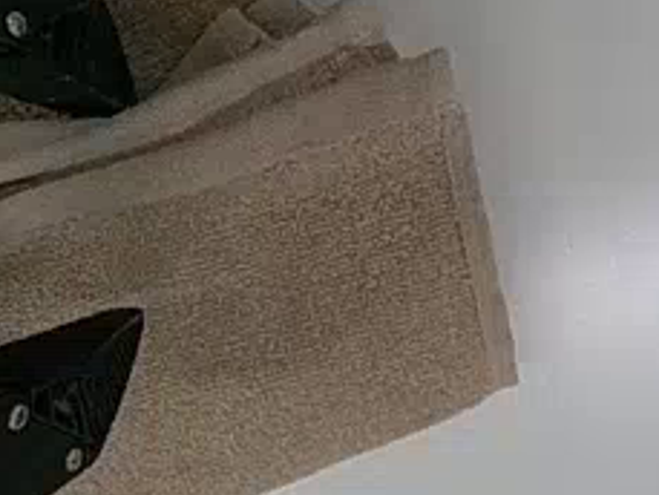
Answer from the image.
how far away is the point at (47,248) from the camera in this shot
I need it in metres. 0.194 metres.
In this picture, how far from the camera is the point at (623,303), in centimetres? 26.0 centimetres.
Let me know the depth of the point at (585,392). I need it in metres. 0.281 metres.
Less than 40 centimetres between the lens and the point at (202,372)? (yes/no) Yes.
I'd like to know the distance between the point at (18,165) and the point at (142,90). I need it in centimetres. 4.2 centimetres.
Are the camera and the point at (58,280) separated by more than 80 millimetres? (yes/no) Yes.
